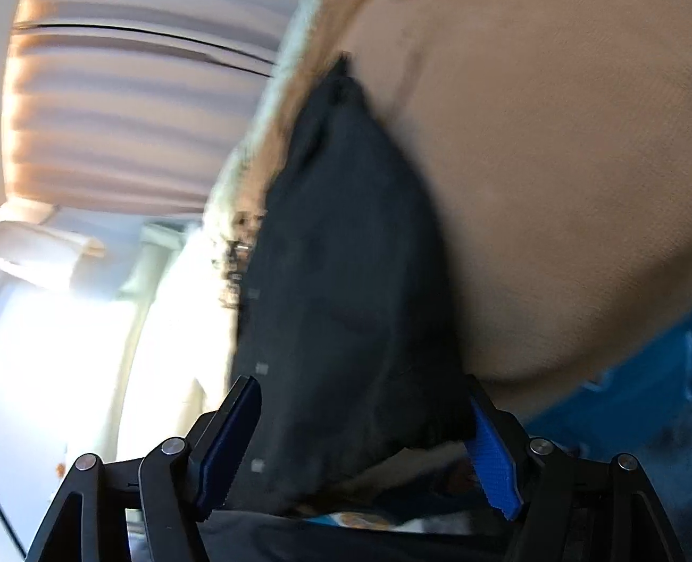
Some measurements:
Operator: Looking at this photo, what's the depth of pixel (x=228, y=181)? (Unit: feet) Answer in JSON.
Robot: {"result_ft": 4.2}
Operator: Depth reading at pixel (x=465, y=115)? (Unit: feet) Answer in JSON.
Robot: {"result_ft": 0.4}
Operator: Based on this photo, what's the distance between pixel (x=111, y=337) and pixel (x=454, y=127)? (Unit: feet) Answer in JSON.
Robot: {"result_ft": 5.7}
